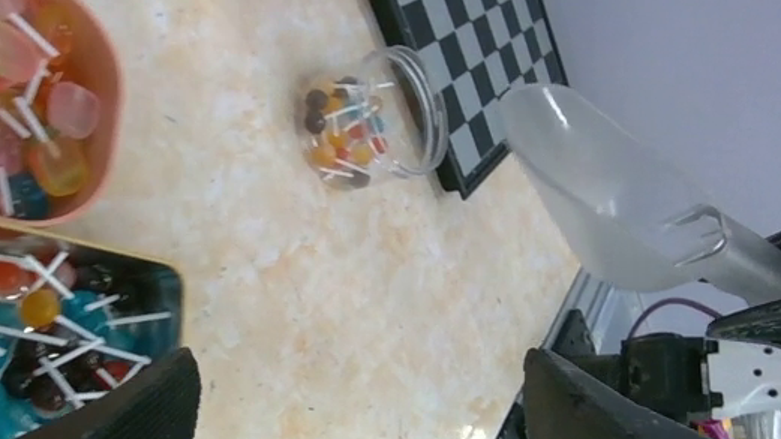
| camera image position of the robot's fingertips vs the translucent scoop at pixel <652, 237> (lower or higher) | Lower. |
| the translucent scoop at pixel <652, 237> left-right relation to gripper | Right. |
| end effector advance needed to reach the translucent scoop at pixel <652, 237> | 9 centimeters. |
